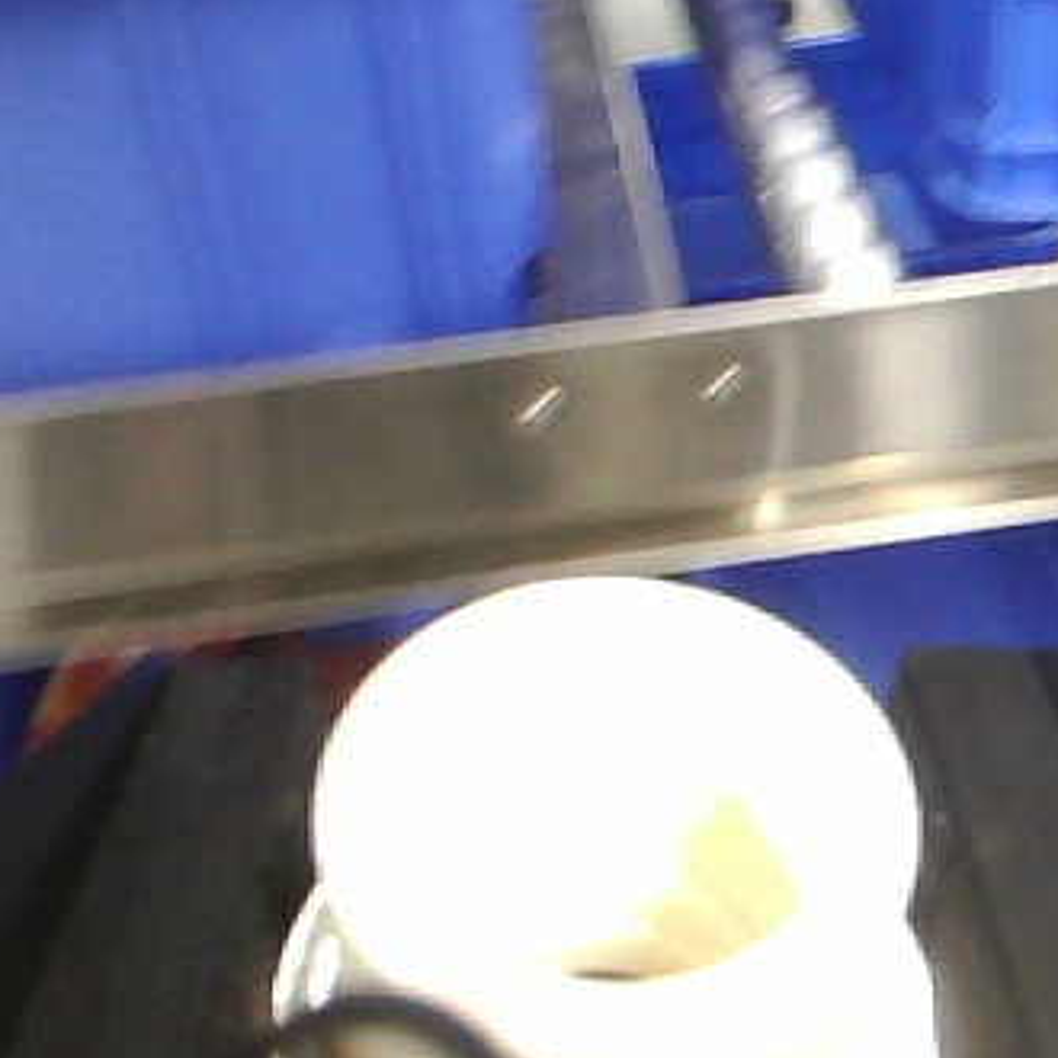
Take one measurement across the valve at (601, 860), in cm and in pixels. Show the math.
Actual span ≈ 3.9 cm
Endpoints: (312, 860), (918, 860)
Apparent span = 918 - 312 = 606 px
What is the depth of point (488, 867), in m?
0.110
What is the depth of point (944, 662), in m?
0.111
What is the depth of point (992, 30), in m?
0.524
